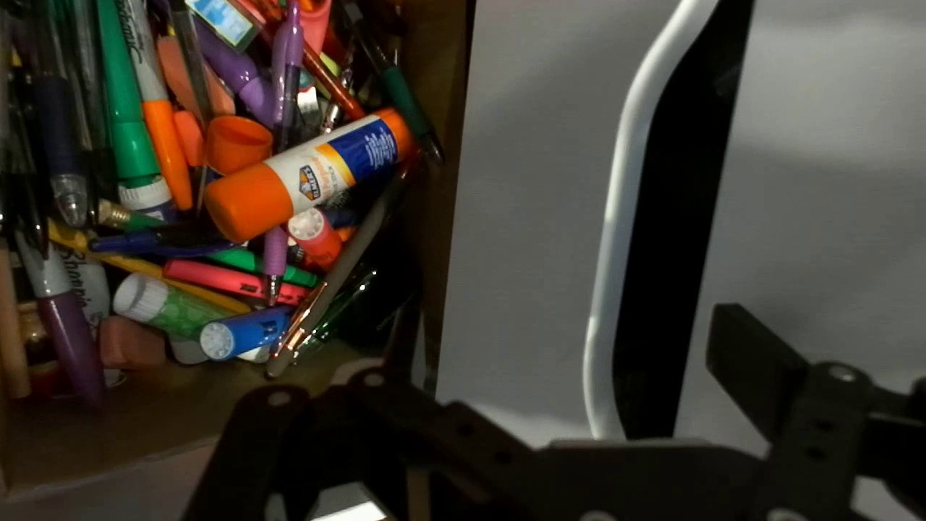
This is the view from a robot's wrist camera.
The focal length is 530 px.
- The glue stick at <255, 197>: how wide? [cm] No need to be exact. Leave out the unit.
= 3
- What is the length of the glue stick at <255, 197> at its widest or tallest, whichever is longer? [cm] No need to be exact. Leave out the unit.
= 10
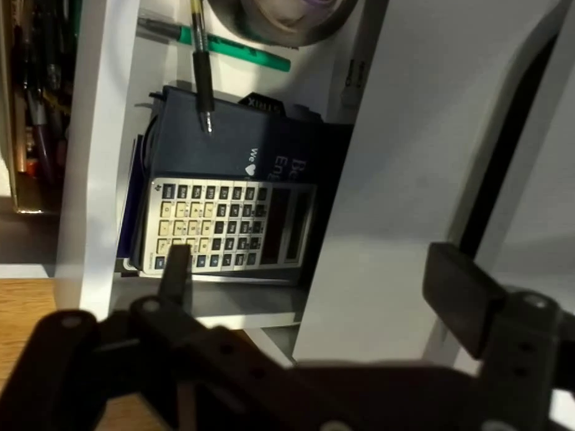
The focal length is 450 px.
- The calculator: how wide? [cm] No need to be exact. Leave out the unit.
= 7
